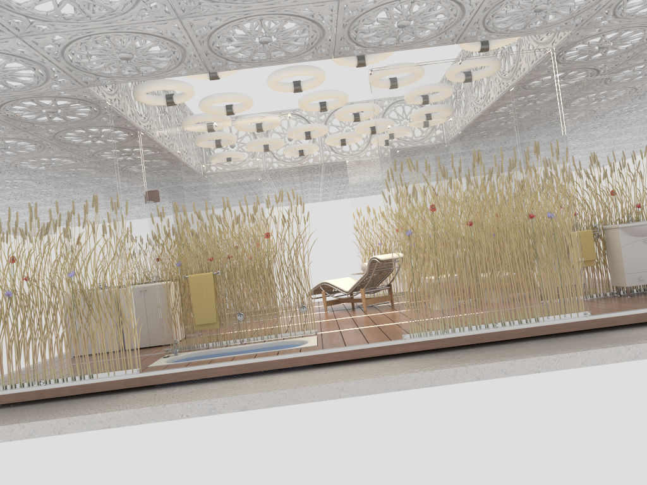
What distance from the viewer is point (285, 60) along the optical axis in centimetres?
537

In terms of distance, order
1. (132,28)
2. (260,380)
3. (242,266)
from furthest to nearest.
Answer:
(242,266) > (260,380) > (132,28)

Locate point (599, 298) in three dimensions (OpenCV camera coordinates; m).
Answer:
(3.23, 0.65, 6.55)

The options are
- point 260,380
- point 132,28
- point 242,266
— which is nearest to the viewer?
point 132,28

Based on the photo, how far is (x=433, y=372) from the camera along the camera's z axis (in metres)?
4.60

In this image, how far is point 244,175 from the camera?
6561 mm

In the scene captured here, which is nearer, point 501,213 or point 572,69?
point 501,213

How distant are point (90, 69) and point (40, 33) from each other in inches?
31.3

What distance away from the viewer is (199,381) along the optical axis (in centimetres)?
540

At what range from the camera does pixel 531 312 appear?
17.4 feet

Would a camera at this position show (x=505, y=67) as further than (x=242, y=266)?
No

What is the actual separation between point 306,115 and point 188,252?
5998mm

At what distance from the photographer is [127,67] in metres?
5.43

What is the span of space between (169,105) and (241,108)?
3.44 feet

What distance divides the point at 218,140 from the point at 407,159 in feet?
7.90

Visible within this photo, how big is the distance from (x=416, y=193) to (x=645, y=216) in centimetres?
320

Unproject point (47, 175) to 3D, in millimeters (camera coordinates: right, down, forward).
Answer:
(-2598, -634, 5279)

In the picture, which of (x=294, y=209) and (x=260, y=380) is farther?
(x=294, y=209)

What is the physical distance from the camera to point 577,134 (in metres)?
6.64

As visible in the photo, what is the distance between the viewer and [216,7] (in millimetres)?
4137

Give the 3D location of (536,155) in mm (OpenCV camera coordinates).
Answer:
(2039, -831, 5358)

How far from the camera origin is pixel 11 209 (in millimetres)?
5263

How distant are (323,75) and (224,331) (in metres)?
3.24
